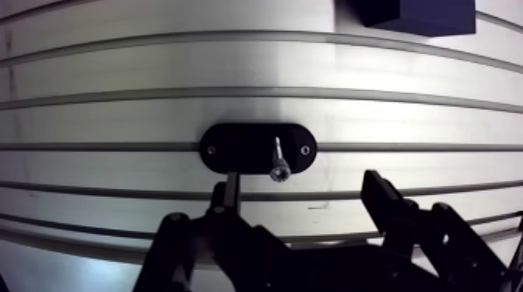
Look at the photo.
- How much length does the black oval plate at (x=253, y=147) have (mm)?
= 105
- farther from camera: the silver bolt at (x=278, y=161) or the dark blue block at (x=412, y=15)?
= silver bolt
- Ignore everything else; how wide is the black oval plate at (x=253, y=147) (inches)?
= 1.8
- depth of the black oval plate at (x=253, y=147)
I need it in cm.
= 25.7
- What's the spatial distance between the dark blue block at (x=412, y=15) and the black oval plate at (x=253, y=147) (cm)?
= 16.8
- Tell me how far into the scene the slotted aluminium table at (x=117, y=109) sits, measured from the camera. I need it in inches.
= 10.3
